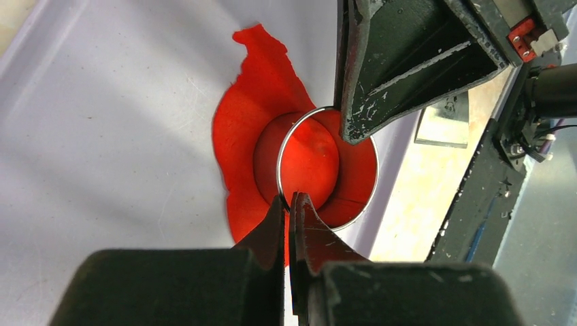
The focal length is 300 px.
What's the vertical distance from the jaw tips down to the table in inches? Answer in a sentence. The tips are 1.2 in up.
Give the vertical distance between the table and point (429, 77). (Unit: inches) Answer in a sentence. Its height is 2.8 in.
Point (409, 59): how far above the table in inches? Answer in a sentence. It's 2.9 in up.
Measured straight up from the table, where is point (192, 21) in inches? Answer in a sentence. Its height is 0.0 in.
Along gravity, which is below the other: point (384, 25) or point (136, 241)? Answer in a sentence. Point (136, 241) is lower.
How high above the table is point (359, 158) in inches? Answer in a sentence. Its height is 0.8 in.
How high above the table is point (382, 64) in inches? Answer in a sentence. Its height is 2.6 in.
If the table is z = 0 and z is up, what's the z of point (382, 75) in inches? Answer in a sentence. Its height is 2.5 in.
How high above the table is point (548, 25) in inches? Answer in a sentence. It's 4.6 in up.
